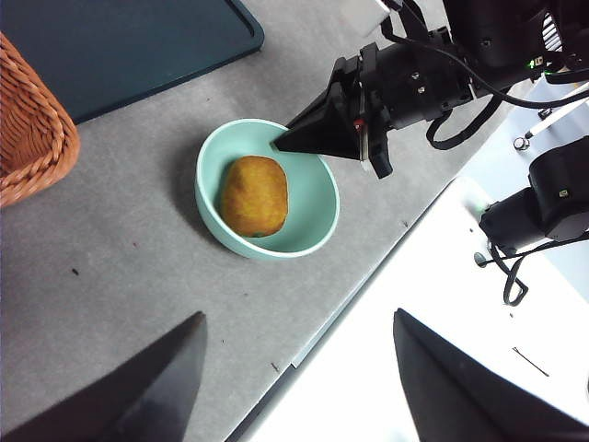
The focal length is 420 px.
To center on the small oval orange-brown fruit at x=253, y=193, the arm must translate left.
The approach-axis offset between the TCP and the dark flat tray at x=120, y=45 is 12 inches.
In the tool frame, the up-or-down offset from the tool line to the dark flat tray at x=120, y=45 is 3 inches up.
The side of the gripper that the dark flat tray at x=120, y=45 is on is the left.
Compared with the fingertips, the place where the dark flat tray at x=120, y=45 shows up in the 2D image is higher.
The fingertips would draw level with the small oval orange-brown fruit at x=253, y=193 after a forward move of 8 inches.
